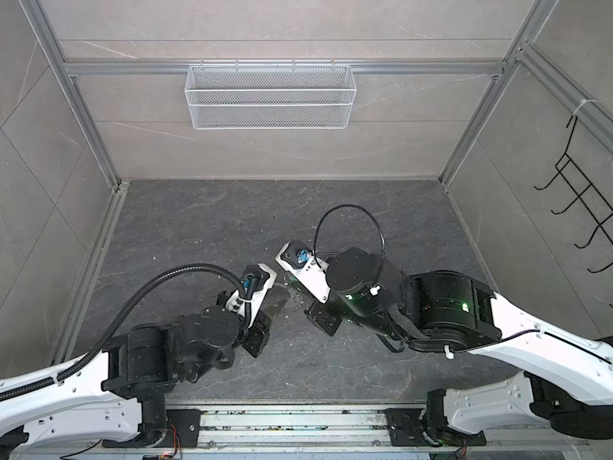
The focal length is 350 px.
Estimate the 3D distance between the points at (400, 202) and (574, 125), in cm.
49.8
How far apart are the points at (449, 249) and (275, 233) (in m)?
0.527
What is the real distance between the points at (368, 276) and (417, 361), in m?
0.618
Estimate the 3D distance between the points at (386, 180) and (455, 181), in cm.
25.1
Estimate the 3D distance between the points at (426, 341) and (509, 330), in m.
0.090
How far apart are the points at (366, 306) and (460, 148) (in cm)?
97.0
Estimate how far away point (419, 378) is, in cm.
82.1
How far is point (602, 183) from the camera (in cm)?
70.6
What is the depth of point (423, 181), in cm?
126.4
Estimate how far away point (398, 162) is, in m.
1.206
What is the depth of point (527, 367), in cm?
40.6
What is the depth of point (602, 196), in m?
0.699
